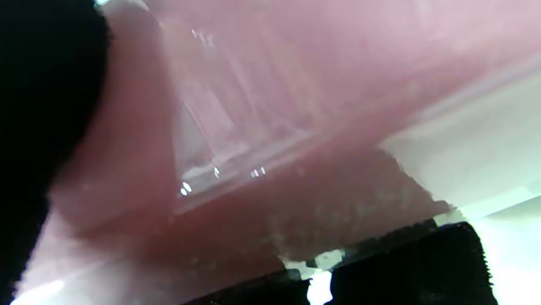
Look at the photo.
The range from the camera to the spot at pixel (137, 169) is 7.2 centimetres.
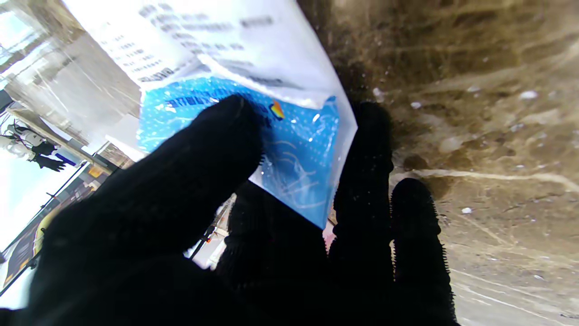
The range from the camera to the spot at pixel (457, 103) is 6.9 centimetres.
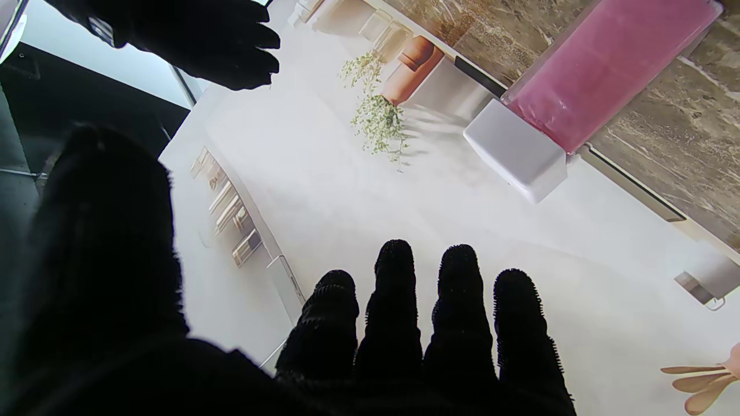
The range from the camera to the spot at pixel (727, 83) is 19.2 centimetres.
